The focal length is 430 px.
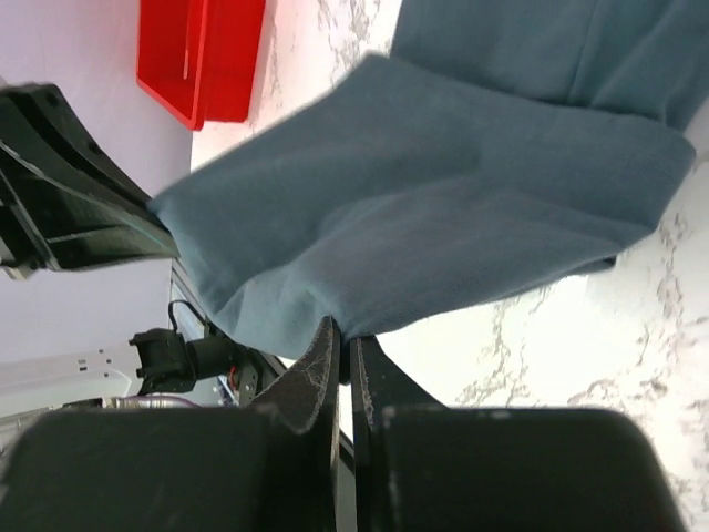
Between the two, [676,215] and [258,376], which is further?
[258,376]

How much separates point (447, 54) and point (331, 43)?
0.179 meters

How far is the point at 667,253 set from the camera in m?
0.230

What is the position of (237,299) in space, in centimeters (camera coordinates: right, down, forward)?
(-5.9, 1.7, 22.3)

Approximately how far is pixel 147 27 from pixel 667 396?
816 millimetres

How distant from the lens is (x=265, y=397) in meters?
0.082

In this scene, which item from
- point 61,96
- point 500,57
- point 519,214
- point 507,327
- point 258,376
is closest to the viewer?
point 519,214

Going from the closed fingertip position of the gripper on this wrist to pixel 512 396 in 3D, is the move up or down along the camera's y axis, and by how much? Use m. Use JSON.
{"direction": "down", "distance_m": 0.072}

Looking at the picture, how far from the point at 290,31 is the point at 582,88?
35.9 cm

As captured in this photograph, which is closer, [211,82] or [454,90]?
[454,90]

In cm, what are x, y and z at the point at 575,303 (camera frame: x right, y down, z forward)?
(14.0, 2.3, 27.0)

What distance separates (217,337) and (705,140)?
2.078ft

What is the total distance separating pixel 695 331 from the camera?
0.224 metres

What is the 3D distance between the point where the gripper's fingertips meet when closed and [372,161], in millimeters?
138

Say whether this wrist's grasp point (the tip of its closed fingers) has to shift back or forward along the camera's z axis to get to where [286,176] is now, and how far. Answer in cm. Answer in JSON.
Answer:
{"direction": "forward", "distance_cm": 11.0}

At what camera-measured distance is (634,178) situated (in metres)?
0.219

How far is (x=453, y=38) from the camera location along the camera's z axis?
297 mm

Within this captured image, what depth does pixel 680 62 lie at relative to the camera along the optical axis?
0.213 meters

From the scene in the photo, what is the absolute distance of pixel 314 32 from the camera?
458 millimetres

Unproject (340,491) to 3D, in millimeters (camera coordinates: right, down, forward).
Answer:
(-2, 44, 85)

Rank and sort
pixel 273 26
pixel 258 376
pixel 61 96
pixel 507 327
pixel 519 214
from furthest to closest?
pixel 258 376 > pixel 273 26 > pixel 507 327 > pixel 61 96 > pixel 519 214

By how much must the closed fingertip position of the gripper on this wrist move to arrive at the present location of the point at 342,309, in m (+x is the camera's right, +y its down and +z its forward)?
(-0.001, -0.007, -0.006)

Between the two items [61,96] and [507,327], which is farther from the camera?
[507,327]

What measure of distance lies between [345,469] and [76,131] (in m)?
0.260

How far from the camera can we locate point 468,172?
0.256 meters

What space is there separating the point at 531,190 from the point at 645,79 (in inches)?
3.05

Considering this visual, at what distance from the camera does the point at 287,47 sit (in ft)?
1.635
